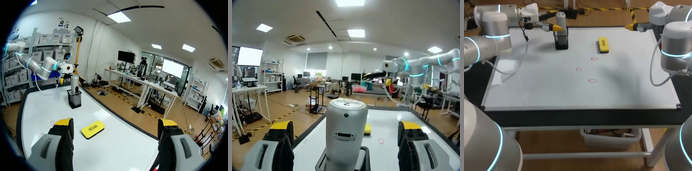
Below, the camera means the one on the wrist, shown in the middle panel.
The range from the camera to the inspection probe at pixel <346, 136> is 0.3 feet.
distance from point <358, 75> to the inspection probe at pixel <346, 136> is roughly 15.8 feet
Of point <372, 101> and point <394, 20>, the camera is closer to point <394, 20>.
The vector from point <391, 28> to point <394, 20> has a length of 1.5 feet.
From point <372, 101> to point <408, 26> it is 10.0 feet.
The range from the camera to point <408, 26> is 5.8 feet.
Between point <358, 75> and point <394, 114>, the greater distance from the camera belongs to point <358, 75>.
Point <311, 114> lies at roughly 7.0 feet from the camera.
